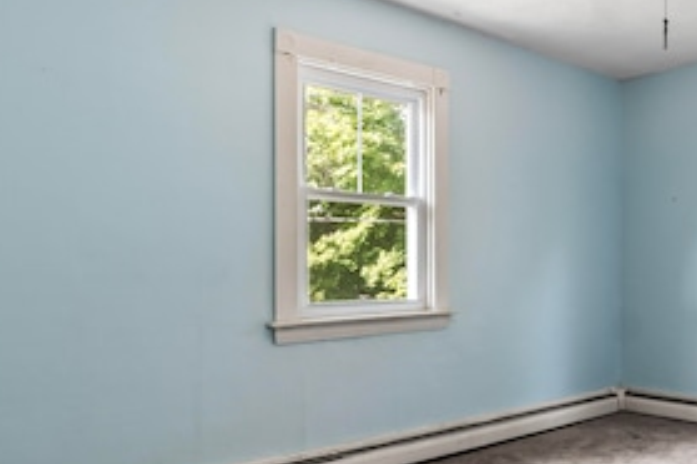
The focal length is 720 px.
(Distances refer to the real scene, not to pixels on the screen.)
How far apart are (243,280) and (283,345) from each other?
0.37 m

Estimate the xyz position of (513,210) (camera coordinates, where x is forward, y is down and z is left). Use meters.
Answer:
(4.61, -0.14, -1.09)

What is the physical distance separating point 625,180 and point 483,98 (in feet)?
4.98

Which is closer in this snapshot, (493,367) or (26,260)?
(26,260)

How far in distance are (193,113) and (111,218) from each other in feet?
1.95

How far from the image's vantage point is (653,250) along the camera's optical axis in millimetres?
4982

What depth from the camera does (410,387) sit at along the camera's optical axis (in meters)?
4.05

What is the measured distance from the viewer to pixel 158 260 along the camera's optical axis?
3366mm

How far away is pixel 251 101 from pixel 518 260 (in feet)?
6.49

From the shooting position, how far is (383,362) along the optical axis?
3.96 meters

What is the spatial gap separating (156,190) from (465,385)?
2.06m

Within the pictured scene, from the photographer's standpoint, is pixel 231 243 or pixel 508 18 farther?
pixel 508 18

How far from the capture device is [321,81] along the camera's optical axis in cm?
394

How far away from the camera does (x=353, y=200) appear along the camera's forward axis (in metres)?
3.96

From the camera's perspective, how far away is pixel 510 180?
4612 mm

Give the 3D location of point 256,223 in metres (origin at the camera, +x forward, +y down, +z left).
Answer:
(3.62, -0.03, 0.40)

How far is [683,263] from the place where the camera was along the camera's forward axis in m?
4.77

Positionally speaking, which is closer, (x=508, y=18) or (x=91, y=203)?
(x=91, y=203)

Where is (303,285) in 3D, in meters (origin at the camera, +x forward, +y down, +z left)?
(3.79, 0.28, 0.20)

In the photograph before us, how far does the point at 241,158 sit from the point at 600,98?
9.61ft

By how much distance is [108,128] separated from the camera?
3303mm
